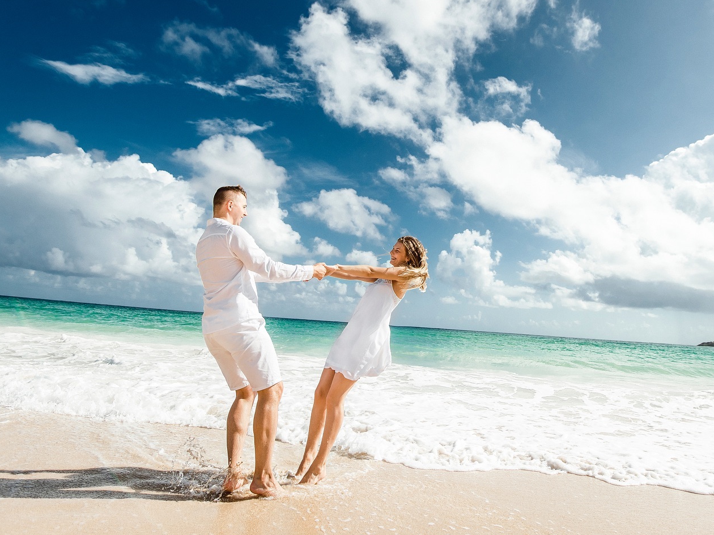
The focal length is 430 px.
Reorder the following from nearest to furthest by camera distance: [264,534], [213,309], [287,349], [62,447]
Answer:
[264,534], [213,309], [62,447], [287,349]

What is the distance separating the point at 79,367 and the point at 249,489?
289 inches

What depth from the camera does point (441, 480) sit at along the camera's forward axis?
13.0 feet

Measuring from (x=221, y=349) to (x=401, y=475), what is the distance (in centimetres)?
209

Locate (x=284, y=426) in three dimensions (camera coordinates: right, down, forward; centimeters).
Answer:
(-91, 197, 535)

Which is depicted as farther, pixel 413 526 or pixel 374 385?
pixel 374 385

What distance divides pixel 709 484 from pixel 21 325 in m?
23.3

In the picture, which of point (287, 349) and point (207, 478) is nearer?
point (207, 478)

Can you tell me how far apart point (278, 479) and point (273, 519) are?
795 mm

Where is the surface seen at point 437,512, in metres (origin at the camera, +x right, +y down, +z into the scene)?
(0.60, 1.84, 3.25)

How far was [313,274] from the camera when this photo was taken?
11.9 feet

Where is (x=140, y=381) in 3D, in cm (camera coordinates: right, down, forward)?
(-379, 201, 750)

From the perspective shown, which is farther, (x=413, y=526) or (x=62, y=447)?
(x=62, y=447)

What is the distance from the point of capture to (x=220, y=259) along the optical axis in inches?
125

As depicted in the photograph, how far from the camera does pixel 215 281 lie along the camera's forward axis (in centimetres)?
319

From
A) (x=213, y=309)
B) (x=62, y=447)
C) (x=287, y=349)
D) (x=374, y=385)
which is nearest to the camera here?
(x=213, y=309)

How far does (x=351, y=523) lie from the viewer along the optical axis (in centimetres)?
293

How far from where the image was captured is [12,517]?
2644 mm

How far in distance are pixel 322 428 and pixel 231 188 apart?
222 centimetres

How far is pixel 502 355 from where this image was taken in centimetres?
2086

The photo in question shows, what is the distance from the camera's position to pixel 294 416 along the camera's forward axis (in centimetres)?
582

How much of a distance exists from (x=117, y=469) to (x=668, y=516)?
4.62 metres

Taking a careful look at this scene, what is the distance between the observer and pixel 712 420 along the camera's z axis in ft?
25.4
